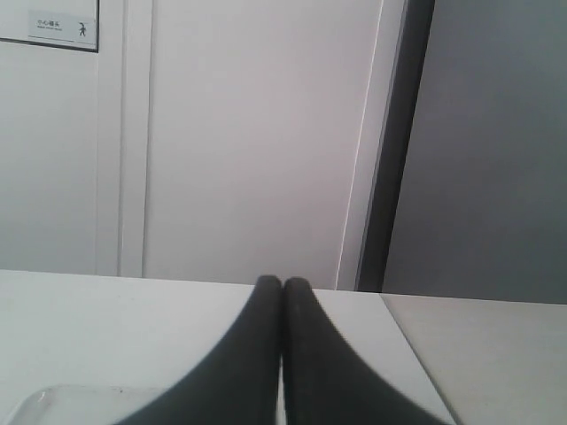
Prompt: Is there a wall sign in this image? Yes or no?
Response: Yes.

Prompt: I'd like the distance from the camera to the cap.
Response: No cap in this image.

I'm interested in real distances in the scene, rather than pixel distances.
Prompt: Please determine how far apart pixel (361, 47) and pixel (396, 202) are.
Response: Roughly 0.41 m.

